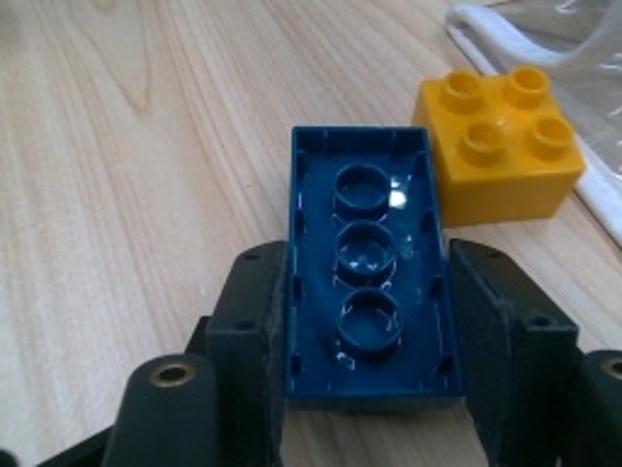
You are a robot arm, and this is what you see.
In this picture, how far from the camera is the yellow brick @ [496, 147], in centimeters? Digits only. 11.3
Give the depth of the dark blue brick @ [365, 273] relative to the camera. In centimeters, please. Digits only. 9.1
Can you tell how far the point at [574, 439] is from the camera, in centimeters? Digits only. 6.7
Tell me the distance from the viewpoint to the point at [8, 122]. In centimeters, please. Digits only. 14.7
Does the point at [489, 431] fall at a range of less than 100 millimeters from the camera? yes
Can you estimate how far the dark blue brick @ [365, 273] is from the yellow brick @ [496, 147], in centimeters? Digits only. 4.6
